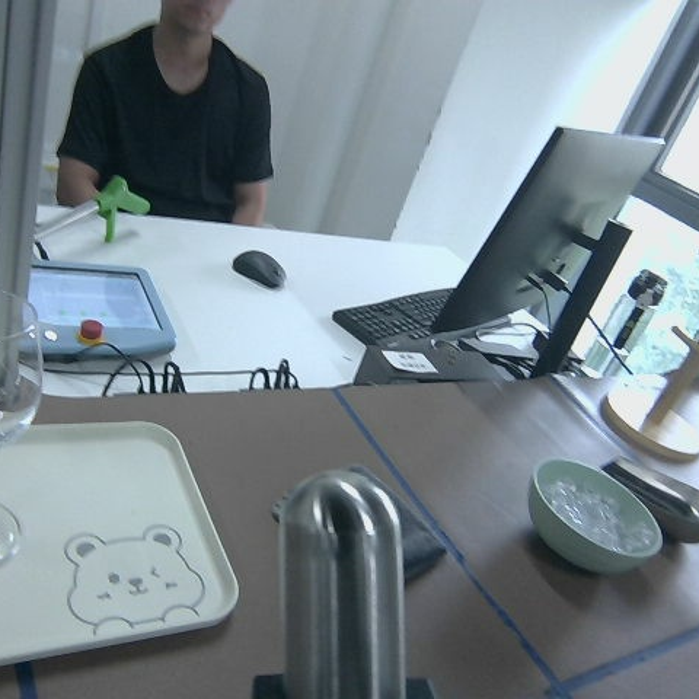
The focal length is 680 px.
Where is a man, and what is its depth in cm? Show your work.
Location: (169, 115)
Opposite edges: (73, 94), (270, 116)
Apparent size = sqrt((270 - 73)^2 + (116 - 94)^2) = 198 px
Physical size ≈ 45.8 cm
Distance from the camera = focal length * physical size / apparent size = 680 * 45.8 / 198 = 157.3 cm
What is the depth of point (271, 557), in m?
0.581
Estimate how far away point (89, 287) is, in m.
1.029
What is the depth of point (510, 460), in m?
0.823
